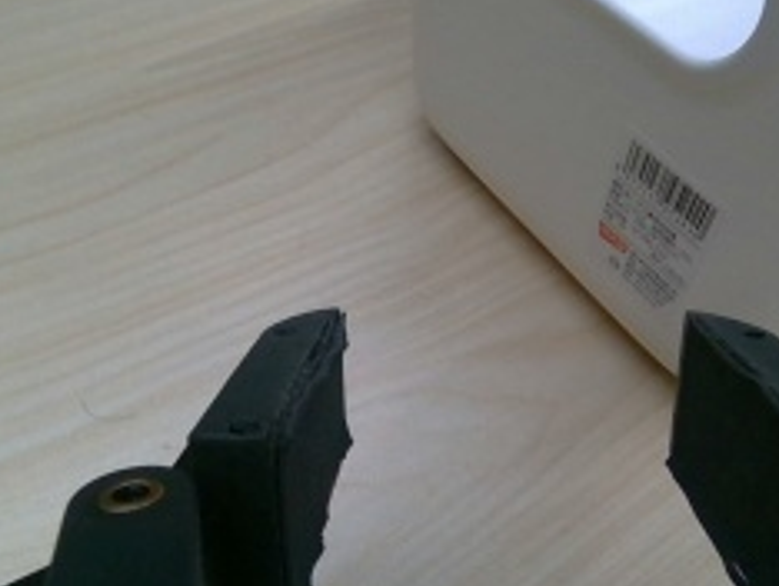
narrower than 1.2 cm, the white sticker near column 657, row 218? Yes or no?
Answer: No
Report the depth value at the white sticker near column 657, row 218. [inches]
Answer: 6.2 in
